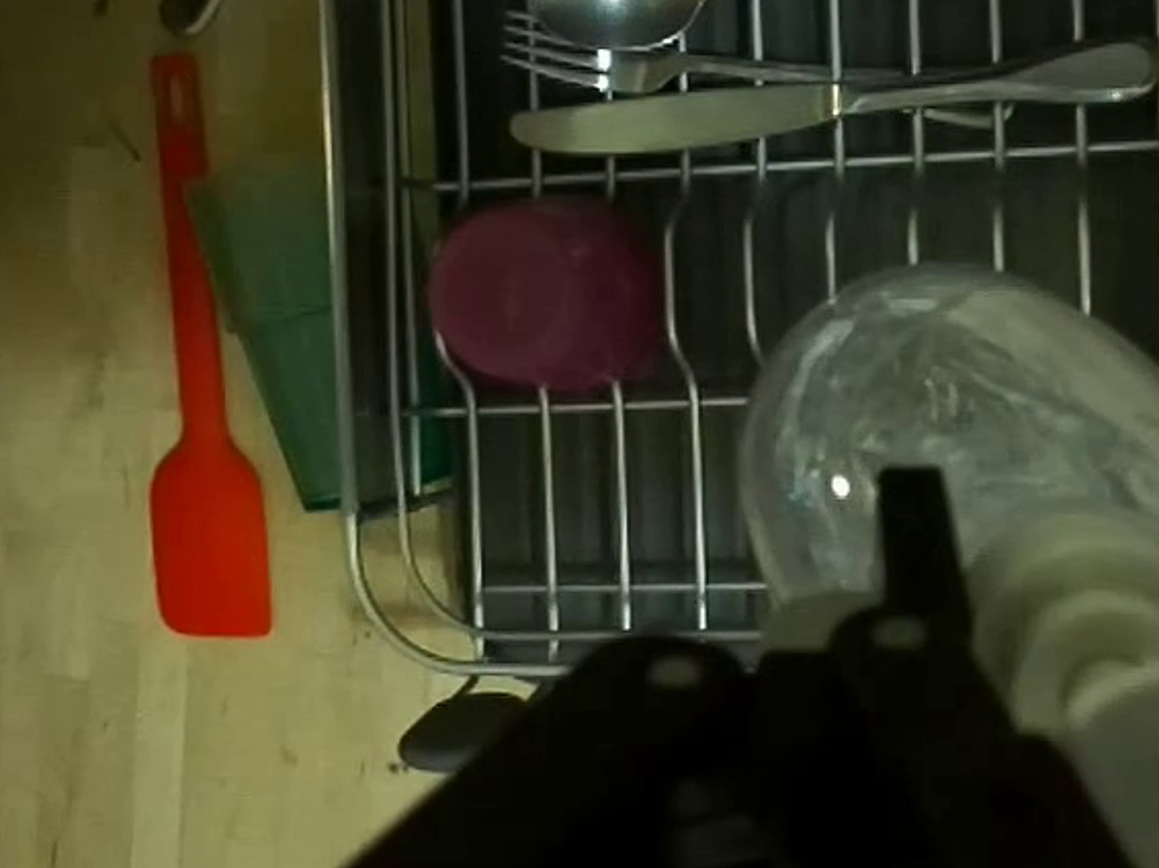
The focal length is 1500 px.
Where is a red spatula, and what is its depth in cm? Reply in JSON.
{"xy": [205, 498], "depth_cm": 66.9}
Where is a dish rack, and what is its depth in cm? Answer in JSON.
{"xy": [541, 549], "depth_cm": 60.4}
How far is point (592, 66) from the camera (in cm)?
57.7
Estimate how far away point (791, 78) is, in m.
0.571
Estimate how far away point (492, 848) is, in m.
0.098
